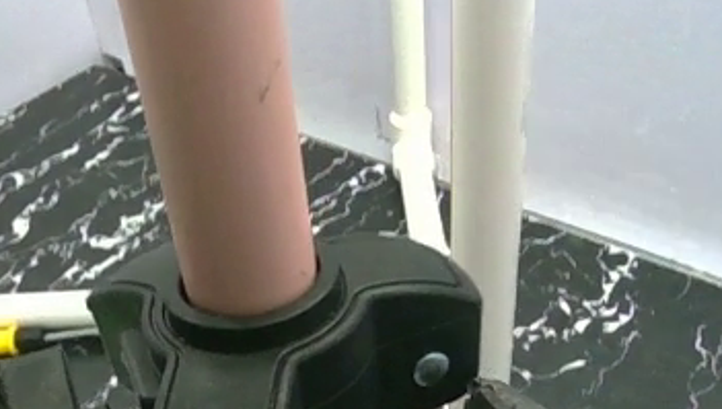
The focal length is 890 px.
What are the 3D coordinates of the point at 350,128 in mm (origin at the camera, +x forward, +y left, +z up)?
(790, 11, 65)

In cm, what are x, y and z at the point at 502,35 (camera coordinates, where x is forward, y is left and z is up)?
(27.7, -4.1, 4.9)

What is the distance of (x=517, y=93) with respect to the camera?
28.9cm

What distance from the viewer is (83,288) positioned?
64.4 centimetres

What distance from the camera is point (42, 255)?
681 millimetres

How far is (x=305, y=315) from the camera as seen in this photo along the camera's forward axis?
0.130 metres

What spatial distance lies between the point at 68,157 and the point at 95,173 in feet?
0.143

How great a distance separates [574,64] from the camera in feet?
2.128

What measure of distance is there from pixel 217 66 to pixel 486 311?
0.243m

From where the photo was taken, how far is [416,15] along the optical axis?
67.5 centimetres

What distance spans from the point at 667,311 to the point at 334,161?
11.92 inches

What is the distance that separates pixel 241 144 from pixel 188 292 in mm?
27

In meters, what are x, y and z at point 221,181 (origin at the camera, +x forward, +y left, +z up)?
(0.121, 0.019, 0.003)

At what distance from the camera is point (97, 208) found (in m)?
0.731

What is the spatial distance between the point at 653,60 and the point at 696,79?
0.098 feet

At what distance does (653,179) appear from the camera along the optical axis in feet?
2.129

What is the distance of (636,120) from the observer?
0.638 meters
